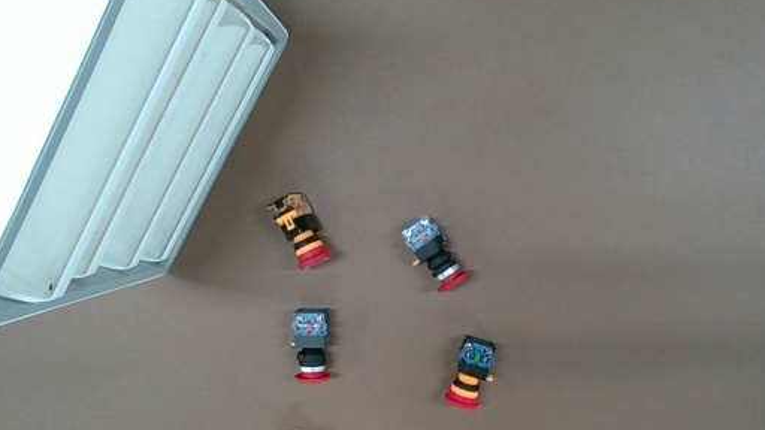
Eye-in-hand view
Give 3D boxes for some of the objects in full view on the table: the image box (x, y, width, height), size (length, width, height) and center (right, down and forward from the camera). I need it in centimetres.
small toy figure: [267, 193, 66, 77], [7.6, 3.6, 3.7], [-8.2, 1.7, 61.7] cm

